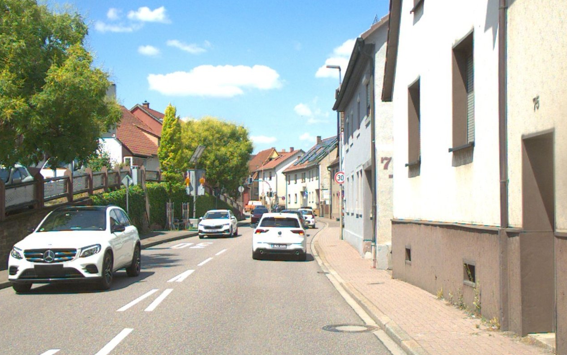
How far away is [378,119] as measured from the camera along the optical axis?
65.4 ft

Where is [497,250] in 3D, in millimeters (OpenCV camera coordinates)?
(2659, 862, 9011)

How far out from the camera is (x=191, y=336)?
8.90m

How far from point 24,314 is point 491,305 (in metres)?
6.88

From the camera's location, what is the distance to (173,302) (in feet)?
39.7

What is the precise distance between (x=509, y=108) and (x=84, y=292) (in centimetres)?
891

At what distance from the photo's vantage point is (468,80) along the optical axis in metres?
11.3

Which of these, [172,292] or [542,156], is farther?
[172,292]

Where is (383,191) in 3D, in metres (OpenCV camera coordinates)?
(2.71, 0.37, 19.81)

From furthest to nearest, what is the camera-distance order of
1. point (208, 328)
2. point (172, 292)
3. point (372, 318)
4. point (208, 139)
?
point (208, 139), point (172, 292), point (372, 318), point (208, 328)

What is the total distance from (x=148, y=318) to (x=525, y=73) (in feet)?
19.3

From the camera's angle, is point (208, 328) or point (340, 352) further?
point (208, 328)

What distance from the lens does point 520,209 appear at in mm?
8347

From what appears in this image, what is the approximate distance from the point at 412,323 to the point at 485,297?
3.32 feet

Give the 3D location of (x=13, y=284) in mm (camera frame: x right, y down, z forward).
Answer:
(-5830, 2190, 15522)

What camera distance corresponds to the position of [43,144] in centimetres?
2056

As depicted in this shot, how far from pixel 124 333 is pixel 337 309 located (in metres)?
3.90

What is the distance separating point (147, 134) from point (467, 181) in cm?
6237

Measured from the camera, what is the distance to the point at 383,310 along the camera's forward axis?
36.1 feet

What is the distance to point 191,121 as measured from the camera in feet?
208

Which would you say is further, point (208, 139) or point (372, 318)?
point (208, 139)

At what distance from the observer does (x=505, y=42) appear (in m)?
8.67

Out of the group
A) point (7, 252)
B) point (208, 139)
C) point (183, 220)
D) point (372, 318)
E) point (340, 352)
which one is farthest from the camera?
point (208, 139)
